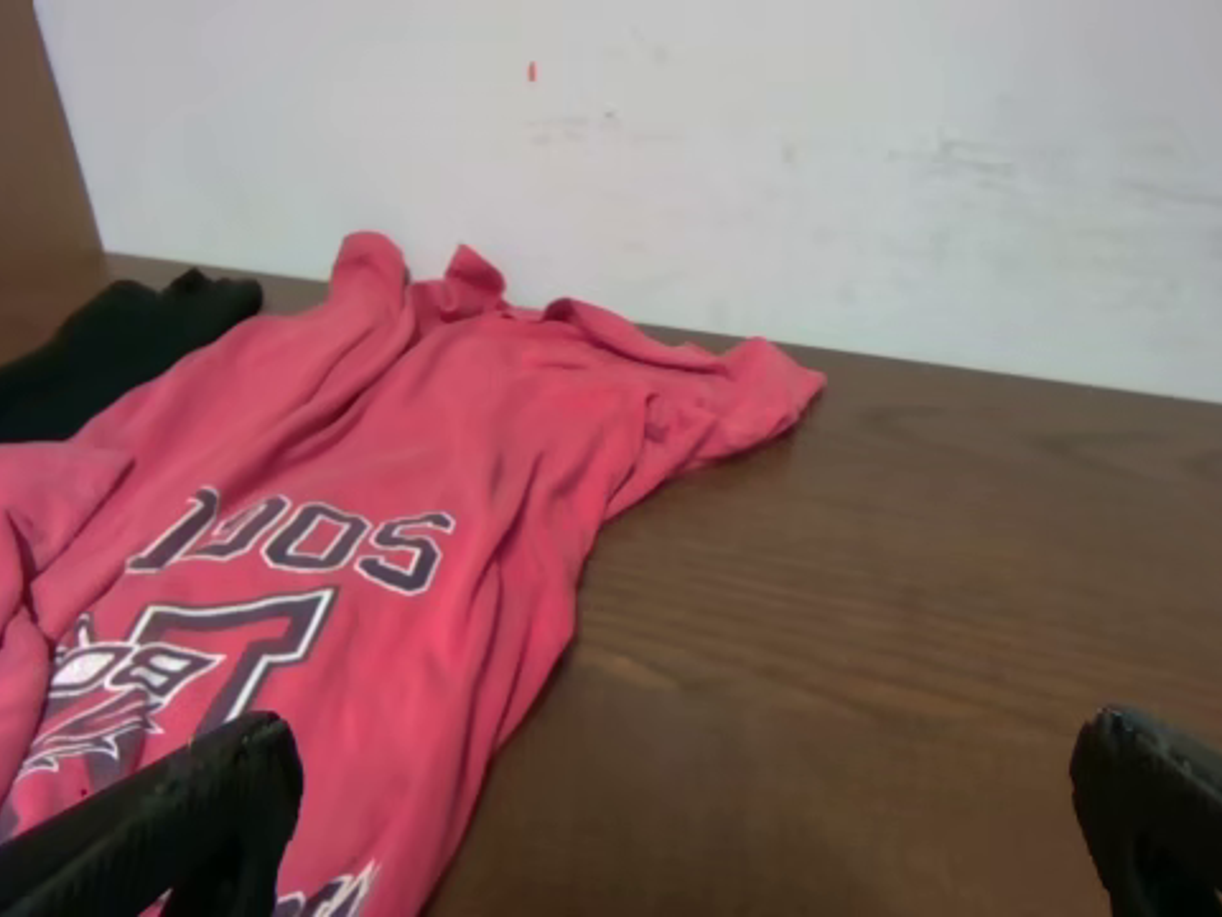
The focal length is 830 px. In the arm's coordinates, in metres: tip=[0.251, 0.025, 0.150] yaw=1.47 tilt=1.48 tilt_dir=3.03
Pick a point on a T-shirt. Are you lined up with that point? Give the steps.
T-shirt: at (355, 561)
Spot straight below the gripper: below the picture
Offset right in the picture ≈ -0.112 m
Offset up in the picture ≈ 0.184 m
Picture right, in the arm's axes = (cos(yaw), sin(yaw)) = (cos(1.47), sin(1.47)) = (0.101, 0.995)
Picture up, in the arm's axes = (-sin(yaw), cos(yaw)) = (-0.995, 0.101)
Move = offset right × picture right + offset up × picture up = -0.112 × (0.101, 0.995) + 0.184 × (-0.995, 0.101) = (-0.194, -0.093) m
New position = tip + move = (0.251, 0.025) + (-0.194, -0.093) = (0.057, -0.068) m
Length of the move = √((-0.194)² + (-0.093)²) = 0.215 m
Lined up (within 0.02 m)? 0.215 ≥ 0.02, so no
